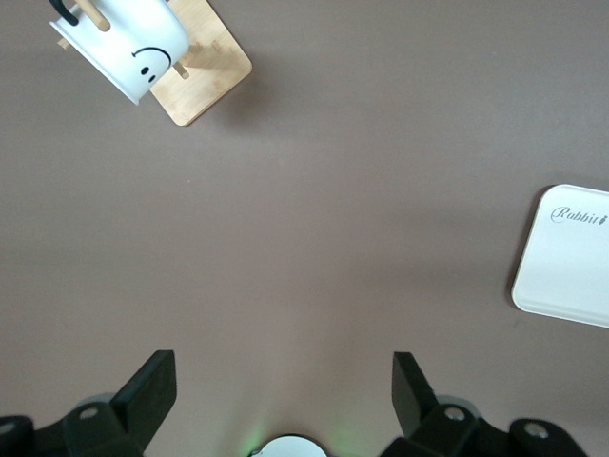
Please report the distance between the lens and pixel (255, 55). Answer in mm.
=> About 596 millimetres.
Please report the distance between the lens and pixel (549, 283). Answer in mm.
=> About 626 millimetres.
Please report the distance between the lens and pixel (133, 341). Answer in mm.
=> About 709 millimetres.
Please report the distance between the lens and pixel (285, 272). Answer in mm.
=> About 661 millimetres.
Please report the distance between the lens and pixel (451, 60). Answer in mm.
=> About 575 millimetres.
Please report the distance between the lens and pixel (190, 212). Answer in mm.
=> About 653 millimetres.
